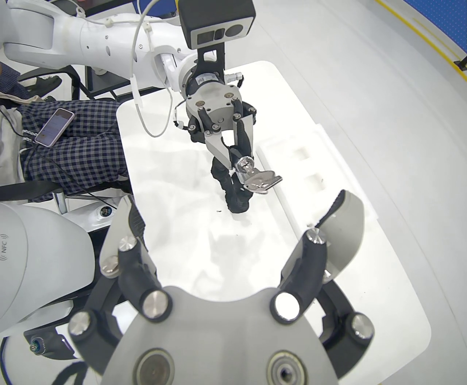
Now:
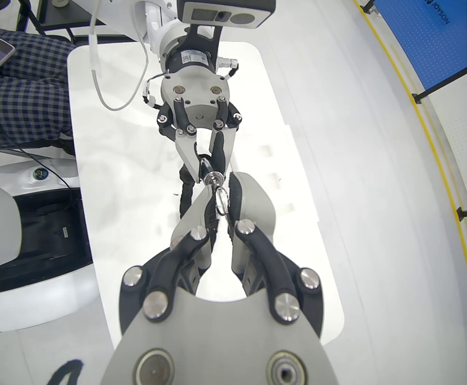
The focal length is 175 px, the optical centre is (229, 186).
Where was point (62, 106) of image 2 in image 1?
[117, 152]
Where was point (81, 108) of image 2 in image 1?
[131, 150]
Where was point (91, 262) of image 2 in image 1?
hidden
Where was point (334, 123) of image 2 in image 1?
[373, 112]
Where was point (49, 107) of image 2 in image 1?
[108, 155]
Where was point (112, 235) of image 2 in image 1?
[168, 256]
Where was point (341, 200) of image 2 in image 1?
[403, 194]
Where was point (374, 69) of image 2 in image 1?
[403, 46]
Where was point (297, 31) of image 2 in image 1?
[309, 35]
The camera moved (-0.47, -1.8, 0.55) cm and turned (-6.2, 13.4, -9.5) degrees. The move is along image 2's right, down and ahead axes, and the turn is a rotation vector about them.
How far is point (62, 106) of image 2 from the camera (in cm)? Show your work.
Same point in image 1: (117, 152)
Lens distortion: too large to triangulate
Depth by eye ≈ 47.2 cm
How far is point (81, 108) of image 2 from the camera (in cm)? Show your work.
Same point in image 1: (131, 150)
Lens distortion: too large to triangulate
Depth by eye ≈ 42.5 cm
